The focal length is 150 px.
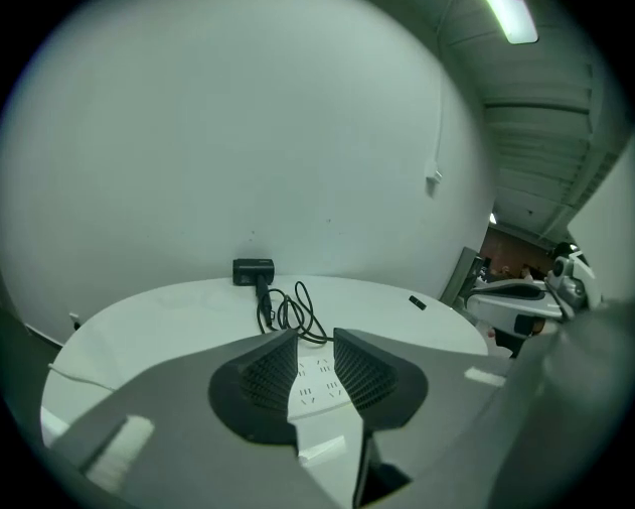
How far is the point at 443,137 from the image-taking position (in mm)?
549

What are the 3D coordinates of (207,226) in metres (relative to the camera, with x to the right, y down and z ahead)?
(-0.312, -0.080, 0.374)

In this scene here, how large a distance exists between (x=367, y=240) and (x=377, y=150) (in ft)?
1.16

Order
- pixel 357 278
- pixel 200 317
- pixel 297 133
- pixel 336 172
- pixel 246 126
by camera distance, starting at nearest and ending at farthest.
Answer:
pixel 200 317
pixel 246 126
pixel 297 133
pixel 336 172
pixel 357 278

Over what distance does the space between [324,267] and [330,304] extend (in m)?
0.18

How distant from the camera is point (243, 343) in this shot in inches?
3.17

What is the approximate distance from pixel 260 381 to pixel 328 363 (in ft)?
0.66

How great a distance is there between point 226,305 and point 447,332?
65.7 cm

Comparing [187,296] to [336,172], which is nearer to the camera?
[187,296]

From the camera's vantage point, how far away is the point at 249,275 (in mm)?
399

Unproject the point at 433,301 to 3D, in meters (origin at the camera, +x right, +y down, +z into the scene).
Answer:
(0.515, 0.212, 0.562)

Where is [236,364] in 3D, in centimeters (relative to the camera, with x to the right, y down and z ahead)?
(-3.8, 5.2, 5.8)

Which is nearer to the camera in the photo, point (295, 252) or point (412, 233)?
point (295, 252)

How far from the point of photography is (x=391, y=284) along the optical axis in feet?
2.55

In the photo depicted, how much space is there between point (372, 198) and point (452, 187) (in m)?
0.70

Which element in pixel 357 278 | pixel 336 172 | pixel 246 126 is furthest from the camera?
pixel 357 278

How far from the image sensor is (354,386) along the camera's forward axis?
75 mm

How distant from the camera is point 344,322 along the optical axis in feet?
1.21

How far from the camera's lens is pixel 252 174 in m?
0.37

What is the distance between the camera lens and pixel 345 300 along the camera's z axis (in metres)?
0.46

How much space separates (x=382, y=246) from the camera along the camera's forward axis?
0.65 m

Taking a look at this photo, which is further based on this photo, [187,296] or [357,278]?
[357,278]

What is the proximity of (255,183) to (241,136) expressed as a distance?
137 millimetres
